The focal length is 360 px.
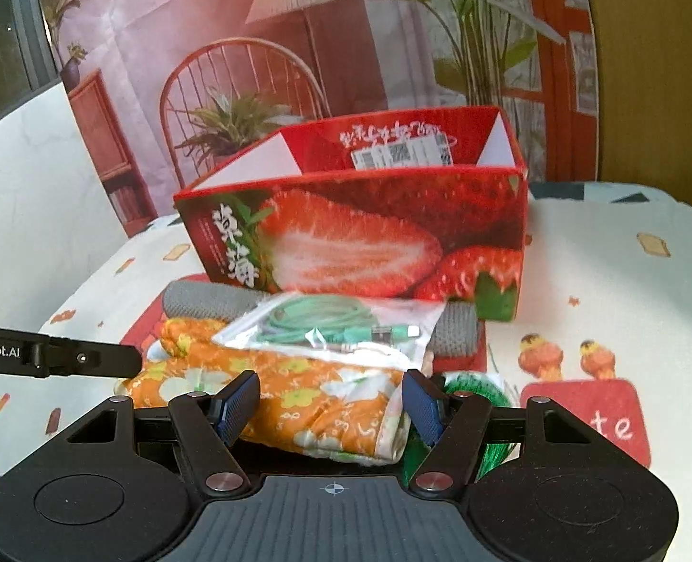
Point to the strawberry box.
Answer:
(371, 242)

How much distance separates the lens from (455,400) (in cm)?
9.0

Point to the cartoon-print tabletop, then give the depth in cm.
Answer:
(609, 264), 29.8 cm

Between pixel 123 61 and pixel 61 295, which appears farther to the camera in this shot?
pixel 61 295

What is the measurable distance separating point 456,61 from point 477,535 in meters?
0.649

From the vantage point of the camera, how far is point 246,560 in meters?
0.037

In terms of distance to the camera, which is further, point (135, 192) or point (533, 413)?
point (135, 192)

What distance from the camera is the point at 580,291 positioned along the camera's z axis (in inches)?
11.08

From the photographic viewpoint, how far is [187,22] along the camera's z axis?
54.9 centimetres

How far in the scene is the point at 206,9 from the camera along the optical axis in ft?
1.726

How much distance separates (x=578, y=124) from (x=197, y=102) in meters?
0.772

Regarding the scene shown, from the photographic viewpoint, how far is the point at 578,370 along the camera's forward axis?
217 millimetres

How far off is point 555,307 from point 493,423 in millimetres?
240

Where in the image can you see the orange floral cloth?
[299, 389]

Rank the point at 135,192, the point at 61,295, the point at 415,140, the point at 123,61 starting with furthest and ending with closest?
the point at 61,295, the point at 135,192, the point at 123,61, the point at 415,140

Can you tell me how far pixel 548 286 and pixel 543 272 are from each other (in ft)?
0.071

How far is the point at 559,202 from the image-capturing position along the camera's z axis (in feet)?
1.366

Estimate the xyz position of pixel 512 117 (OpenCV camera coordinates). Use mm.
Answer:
(297, -293, 538)

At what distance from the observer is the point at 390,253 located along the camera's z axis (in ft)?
0.885

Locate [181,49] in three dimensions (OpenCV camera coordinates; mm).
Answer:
(-349, -506, 593)
